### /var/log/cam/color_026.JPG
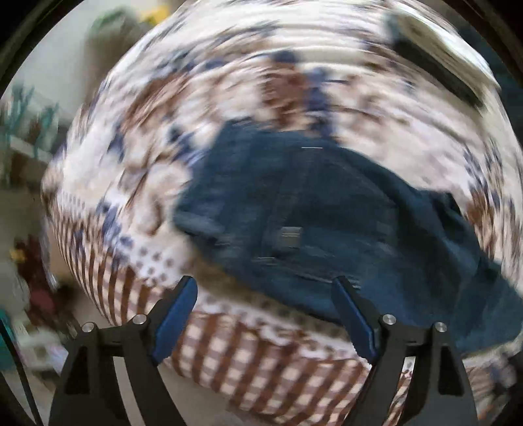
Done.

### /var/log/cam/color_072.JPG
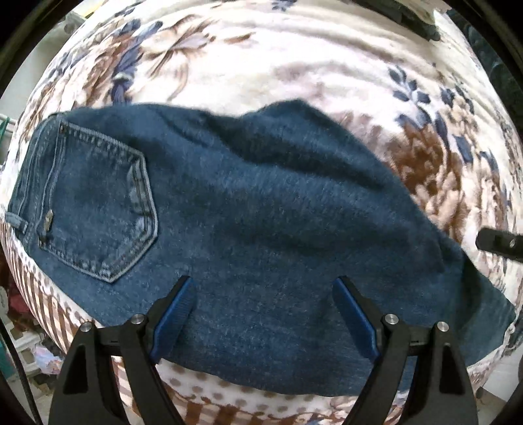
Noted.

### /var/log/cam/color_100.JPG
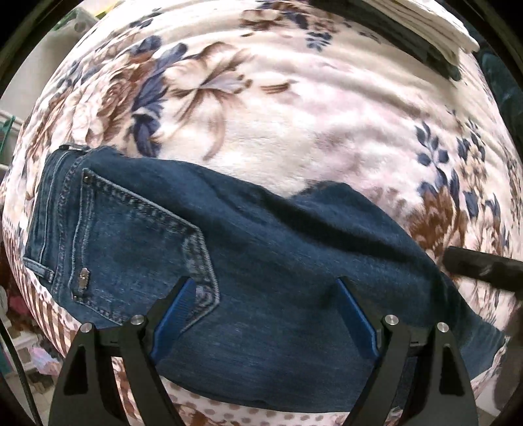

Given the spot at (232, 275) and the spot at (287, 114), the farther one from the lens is the spot at (287, 114).
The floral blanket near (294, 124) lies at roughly 196 mm from the camera.
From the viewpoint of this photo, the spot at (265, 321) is 154 mm away.
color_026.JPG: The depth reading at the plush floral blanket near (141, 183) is 238 mm.
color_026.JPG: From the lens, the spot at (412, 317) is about 178 mm away.
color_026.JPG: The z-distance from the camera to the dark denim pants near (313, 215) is 201 mm.
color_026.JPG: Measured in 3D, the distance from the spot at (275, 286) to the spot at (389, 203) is 157 mm.
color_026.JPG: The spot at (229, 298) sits 205 mm from the camera.
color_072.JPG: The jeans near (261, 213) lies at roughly 123 mm from the camera.
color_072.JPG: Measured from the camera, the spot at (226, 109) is 122 mm away.
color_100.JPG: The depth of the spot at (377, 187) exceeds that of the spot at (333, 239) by 36 mm.
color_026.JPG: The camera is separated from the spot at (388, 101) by 222 mm.
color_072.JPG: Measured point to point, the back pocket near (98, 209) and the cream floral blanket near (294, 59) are 208 mm apart.
